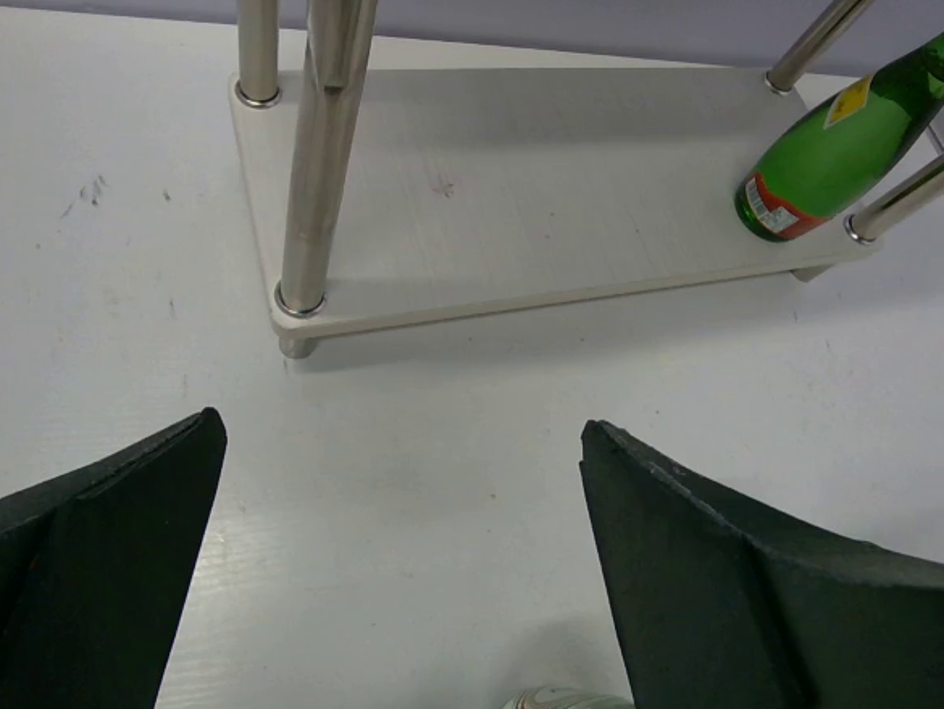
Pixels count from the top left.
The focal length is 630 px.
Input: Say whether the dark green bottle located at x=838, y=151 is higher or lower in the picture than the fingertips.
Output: Higher.
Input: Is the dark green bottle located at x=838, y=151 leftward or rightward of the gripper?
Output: Right.
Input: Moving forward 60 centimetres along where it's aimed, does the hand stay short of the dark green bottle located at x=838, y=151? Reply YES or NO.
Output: NO.
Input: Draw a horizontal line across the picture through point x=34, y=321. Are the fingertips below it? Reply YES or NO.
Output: YES.
